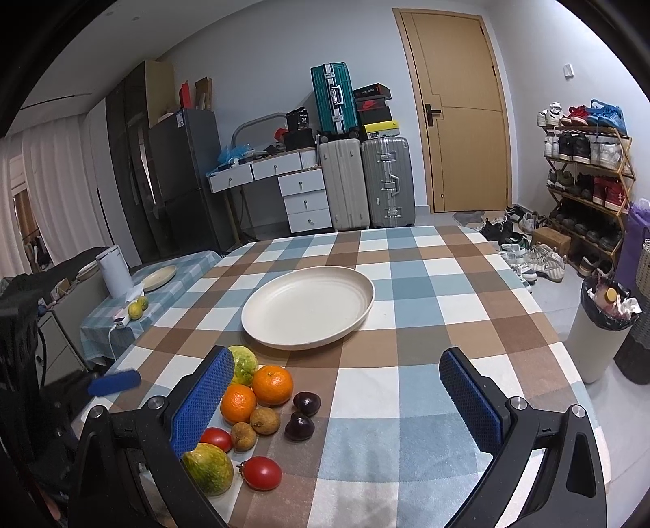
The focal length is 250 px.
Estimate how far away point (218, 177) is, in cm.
204.9
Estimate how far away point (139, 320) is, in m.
0.63
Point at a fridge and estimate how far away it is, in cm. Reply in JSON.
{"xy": [186, 149], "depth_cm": 190.4}
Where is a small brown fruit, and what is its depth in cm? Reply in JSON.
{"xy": [265, 420], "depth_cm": 19.9}
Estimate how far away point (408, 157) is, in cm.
164.3
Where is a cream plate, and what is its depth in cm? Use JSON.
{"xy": [305, 308], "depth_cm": 38.6}
